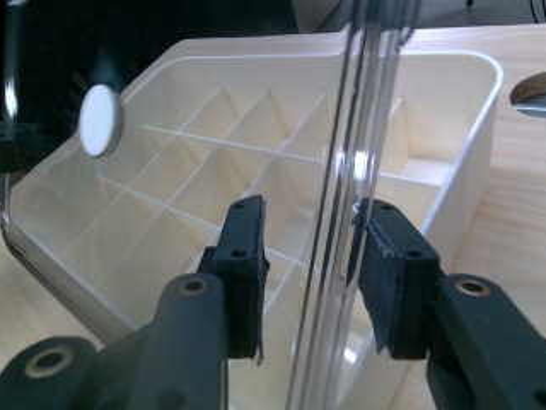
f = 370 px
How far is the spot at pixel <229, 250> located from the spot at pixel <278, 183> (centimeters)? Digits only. 17.0
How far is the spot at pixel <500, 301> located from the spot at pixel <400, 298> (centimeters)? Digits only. 1.8
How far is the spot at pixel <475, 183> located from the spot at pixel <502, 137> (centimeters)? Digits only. 8.0
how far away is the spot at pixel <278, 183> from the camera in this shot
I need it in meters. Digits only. 0.246
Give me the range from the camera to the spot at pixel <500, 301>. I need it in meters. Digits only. 0.064
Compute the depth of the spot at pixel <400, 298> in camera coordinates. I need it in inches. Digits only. 2.9
